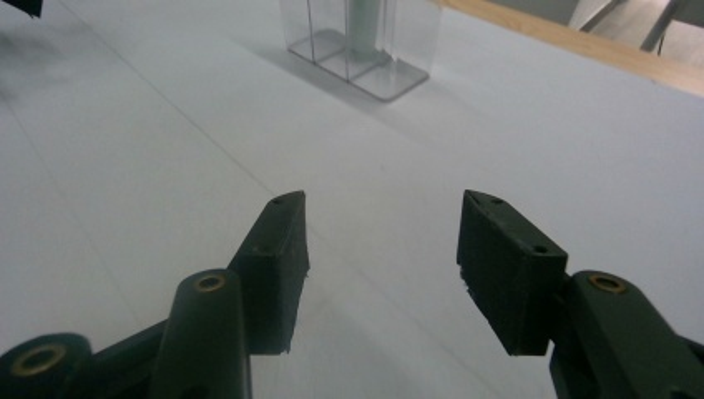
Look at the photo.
How far is the rack located at column 399, row 57 from where the picture was taken? (Unit: centimeters)
25.7

Tell me if pixel column 180, row 150 is nearer to the camera than 10 cm. True or false?
False.

Can you estimate how far the rack located at column 399, row 57 is from pixel column 72, row 183? (Unit: centimeters)
23.3

How far back from the lens is pixel column 213, row 376? (Unit: centimeters)
4.8

Which is nearest the camera out of pixel column 276, row 44 and pixel column 40, row 180?
pixel column 40, row 180

Which lies at a shorter distance from the camera: pixel column 72, row 183 or pixel column 479, row 336?
pixel column 479, row 336

How far apart are pixel column 180, row 150 and pixel column 213, row 376 in real space, point to point? (Unit: centimeters)
23.1

